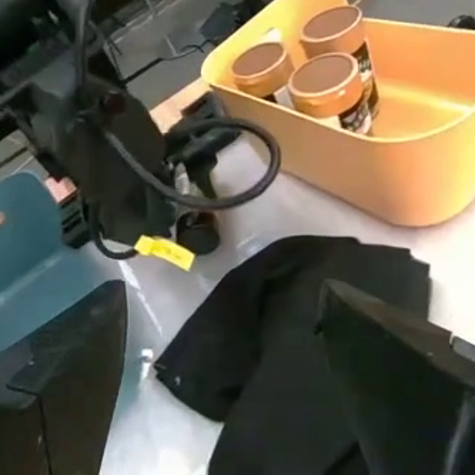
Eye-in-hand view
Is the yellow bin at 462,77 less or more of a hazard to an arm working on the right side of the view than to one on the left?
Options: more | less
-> more
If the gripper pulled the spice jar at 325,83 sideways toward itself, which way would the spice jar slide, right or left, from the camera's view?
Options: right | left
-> left
